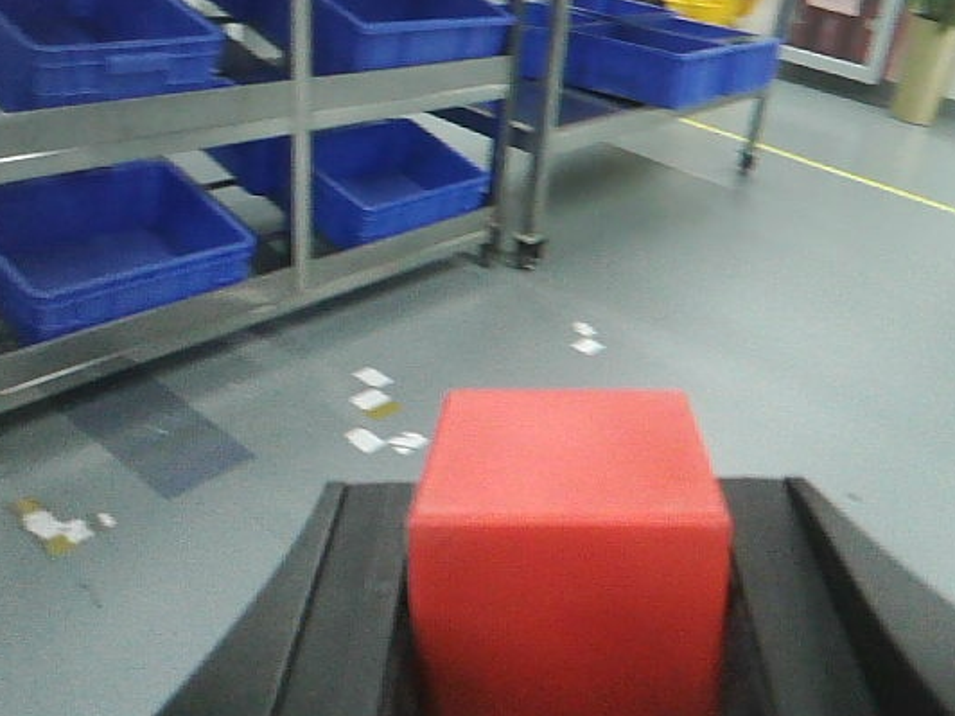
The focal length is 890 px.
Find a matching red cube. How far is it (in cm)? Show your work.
Pixel: (569, 523)
Edges: (410, 575), (727, 575)
Size in pixels = 727 - 410 = 317 px
Physical size ≈ 3.3 cm
Depth = focal length · physical size / size in pixels = 890 · 3.3 / 317 = 9.3 cm
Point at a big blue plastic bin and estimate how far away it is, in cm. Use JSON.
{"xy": [386, 178], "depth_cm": 212.9}
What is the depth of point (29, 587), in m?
1.22
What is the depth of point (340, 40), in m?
1.61
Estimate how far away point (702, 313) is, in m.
2.11
